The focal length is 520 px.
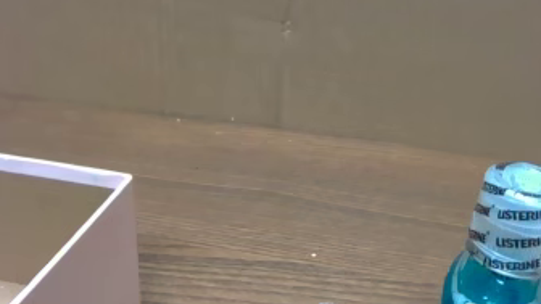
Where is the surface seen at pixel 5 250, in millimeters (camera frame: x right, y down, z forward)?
(-179, 66, 358)

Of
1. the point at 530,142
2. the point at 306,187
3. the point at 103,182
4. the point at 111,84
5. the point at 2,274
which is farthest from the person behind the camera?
the point at 111,84

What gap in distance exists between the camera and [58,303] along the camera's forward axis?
24.2 centimetres

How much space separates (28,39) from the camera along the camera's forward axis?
655 mm

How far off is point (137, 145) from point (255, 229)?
20.2 centimetres

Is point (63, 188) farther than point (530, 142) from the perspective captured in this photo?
No

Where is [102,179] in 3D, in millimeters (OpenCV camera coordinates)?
(-99, 16, 314)

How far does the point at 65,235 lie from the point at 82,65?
0.37 m

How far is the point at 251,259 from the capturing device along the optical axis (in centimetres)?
41.0

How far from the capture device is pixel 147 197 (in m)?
0.49

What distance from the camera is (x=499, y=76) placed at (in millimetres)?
562

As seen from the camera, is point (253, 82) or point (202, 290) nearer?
point (202, 290)

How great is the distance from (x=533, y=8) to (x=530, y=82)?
80mm

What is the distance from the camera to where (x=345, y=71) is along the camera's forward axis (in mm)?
594

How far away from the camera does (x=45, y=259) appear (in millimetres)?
353

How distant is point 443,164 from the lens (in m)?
0.58

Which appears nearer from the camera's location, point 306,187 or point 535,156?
point 306,187

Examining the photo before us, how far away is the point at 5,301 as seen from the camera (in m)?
0.35

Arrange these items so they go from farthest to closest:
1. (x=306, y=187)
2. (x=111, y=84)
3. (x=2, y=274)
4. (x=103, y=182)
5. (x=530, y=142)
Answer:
(x=111, y=84), (x=530, y=142), (x=306, y=187), (x=2, y=274), (x=103, y=182)

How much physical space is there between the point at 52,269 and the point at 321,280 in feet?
0.70

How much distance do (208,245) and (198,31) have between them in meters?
0.28

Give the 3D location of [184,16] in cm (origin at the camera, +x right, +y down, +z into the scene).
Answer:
(-9.8, -15.5, 60.3)

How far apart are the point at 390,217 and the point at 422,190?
6.9cm
